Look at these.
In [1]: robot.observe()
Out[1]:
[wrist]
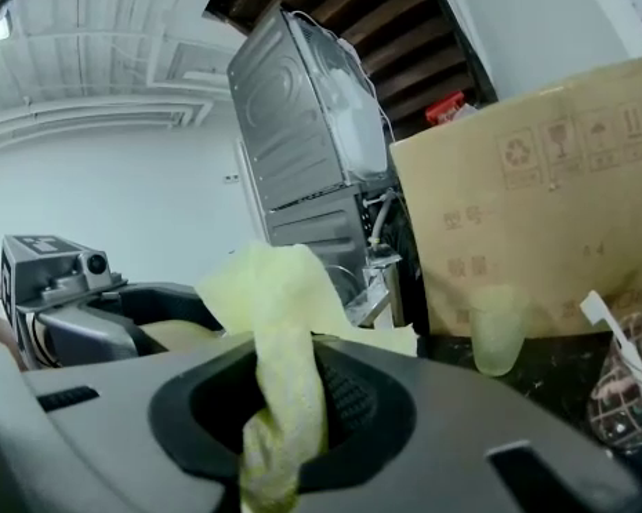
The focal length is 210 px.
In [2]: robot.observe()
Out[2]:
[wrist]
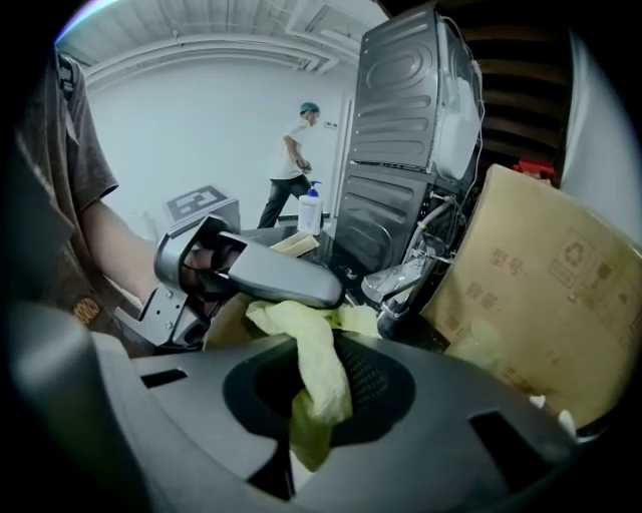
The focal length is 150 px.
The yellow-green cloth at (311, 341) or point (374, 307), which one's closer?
the yellow-green cloth at (311, 341)
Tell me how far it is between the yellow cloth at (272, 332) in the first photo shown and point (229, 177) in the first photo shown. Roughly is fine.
around 2.6 m
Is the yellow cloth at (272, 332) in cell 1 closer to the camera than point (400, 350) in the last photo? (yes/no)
no
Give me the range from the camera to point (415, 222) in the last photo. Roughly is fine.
around 0.5 m
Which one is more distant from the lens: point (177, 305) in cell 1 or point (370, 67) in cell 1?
point (370, 67) in cell 1
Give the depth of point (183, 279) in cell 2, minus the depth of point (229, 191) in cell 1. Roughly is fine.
-2.2 m
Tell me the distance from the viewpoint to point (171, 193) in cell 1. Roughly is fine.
around 1.7 m
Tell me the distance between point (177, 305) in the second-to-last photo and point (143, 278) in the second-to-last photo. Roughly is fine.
around 2.1 m
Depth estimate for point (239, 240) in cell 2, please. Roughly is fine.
around 0.1 m
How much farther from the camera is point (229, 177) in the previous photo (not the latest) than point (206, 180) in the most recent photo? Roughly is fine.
0.7 m
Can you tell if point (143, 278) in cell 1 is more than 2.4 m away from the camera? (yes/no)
no
